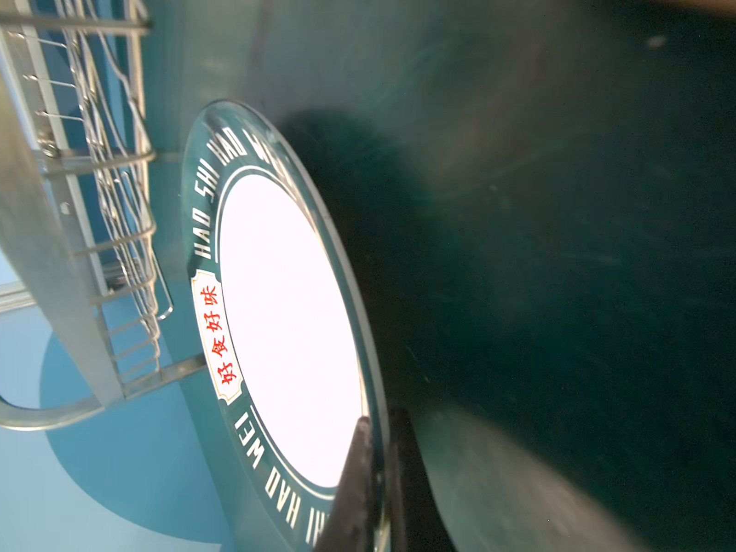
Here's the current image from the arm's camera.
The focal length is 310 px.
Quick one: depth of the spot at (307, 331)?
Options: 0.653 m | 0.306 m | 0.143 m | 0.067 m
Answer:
0.143 m
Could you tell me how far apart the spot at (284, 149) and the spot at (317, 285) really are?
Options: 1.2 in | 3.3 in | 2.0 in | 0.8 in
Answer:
2.0 in
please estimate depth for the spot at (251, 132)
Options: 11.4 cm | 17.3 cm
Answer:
11.4 cm
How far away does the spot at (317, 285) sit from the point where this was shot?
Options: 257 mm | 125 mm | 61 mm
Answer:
125 mm
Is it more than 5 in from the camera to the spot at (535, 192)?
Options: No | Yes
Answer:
No
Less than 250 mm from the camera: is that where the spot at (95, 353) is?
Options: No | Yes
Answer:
Yes
